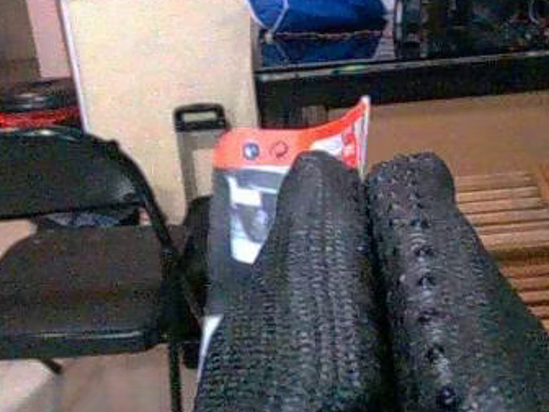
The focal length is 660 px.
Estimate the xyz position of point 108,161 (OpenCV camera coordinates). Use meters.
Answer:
(-0.232, -0.065, 0.944)

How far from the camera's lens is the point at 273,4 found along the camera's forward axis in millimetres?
1407

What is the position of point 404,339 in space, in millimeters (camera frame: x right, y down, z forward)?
(13, 13, 65)

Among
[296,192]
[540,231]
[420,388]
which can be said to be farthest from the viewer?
[540,231]

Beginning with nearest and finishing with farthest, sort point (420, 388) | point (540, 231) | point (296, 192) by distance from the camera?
point (420, 388)
point (296, 192)
point (540, 231)

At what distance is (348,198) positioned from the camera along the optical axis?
8.4cm

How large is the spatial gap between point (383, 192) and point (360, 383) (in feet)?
0.10

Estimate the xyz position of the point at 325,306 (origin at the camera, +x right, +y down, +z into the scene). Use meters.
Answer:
(0.005, 0.010, 0.066)

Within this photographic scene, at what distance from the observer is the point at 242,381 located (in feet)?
0.21

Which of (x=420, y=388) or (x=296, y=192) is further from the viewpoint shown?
(x=296, y=192)

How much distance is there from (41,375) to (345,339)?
1.55m

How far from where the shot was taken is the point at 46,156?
0.94 metres

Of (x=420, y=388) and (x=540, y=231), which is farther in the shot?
(x=540, y=231)

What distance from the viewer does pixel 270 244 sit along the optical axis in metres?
0.08

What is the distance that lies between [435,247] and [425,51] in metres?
1.18

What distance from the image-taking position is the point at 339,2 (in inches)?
55.23

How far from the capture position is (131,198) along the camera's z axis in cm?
99.4

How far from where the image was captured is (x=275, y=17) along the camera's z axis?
1405 mm

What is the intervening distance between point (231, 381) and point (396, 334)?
17 mm

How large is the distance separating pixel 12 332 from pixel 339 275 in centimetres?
107.0

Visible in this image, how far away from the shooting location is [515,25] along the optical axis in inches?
49.25
